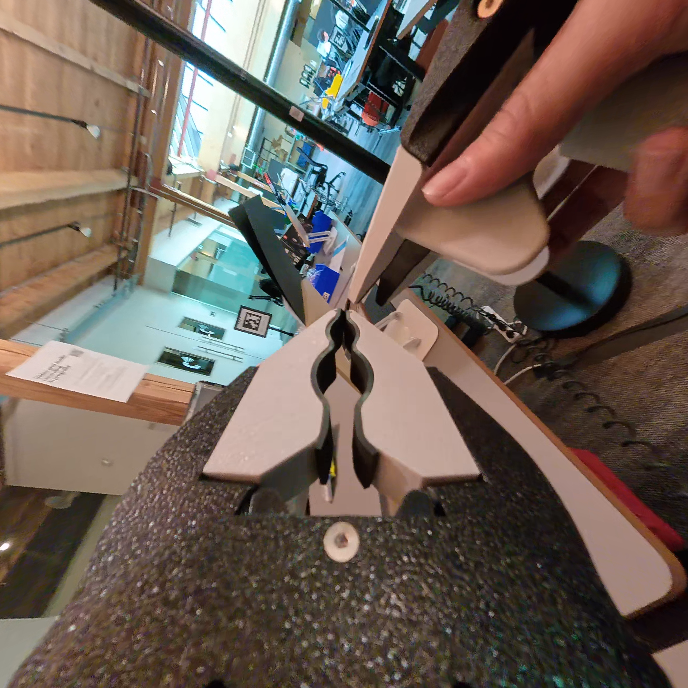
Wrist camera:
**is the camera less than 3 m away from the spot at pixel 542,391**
Yes

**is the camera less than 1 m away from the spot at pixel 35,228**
No

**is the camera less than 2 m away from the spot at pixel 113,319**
No

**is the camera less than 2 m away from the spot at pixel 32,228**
No

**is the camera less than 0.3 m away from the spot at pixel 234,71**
No

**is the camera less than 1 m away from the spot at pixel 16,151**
No

